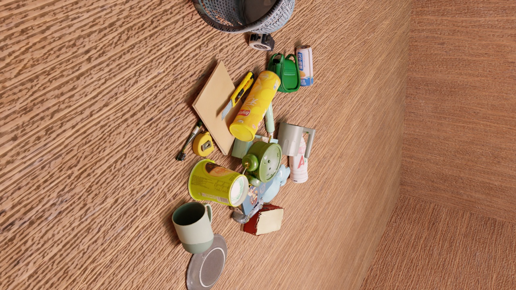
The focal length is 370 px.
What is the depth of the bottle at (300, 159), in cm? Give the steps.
Opposite edges: (301, 136), (302, 183)
True span across the view: about 17.0 cm
Apparent span = sqrt((302 - 301)^2 + (183 - 136)^2) = 47 px
Distance = focal length * true span / apparent span = 370 * 17.0 / 47 = 133.8 cm
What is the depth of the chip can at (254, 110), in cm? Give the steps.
Opposite edges: (271, 71), (238, 139)
True span across the view: about 21.2 cm
Apparent span = sqrt((271 - 238)^2 + (139 - 71)^2) = 76 px
Distance = focal length * true span / apparent span = 370 * 21.2 / 76 = 103.2 cm
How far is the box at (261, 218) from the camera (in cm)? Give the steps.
Opposite edges: (243, 224), (281, 224)
True span across the view: about 12.6 cm
Apparent span = 281 - 243 = 38 px
Distance = focal length * true span / apparent span = 370 * 12.6 / 38 = 122.7 cm
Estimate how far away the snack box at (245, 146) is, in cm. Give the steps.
Opposite edges: (232, 149), (277, 141)
True span across the view: about 14.0 cm
Apparent span = sqrt((277 - 232)^2 + (149 - 141)^2) = 46 px
Distance = focal length * true span / apparent span = 370 * 14.0 / 46 = 112.6 cm
